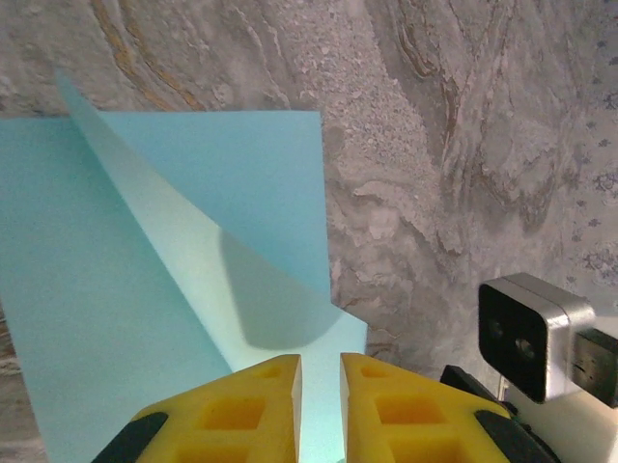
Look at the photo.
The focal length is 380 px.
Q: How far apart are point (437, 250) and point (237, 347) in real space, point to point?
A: 141 mm
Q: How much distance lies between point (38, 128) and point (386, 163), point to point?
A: 132 mm
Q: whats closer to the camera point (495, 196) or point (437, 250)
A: point (437, 250)
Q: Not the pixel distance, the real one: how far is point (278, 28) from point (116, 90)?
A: 58 mm
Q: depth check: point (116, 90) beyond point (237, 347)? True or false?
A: false
